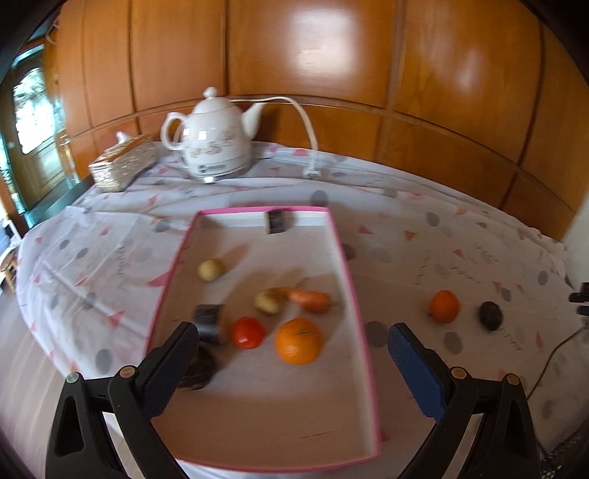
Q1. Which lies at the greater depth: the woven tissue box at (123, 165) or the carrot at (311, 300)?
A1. The woven tissue box

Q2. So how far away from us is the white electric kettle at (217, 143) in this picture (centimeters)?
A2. About 37.8cm

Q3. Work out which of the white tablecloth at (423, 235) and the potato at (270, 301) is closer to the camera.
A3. The potato

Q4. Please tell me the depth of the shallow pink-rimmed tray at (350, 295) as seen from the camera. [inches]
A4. About 8.3in

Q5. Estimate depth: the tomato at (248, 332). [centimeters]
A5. About 18.4cm

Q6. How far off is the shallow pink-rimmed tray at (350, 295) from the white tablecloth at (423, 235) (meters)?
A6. About 0.225m

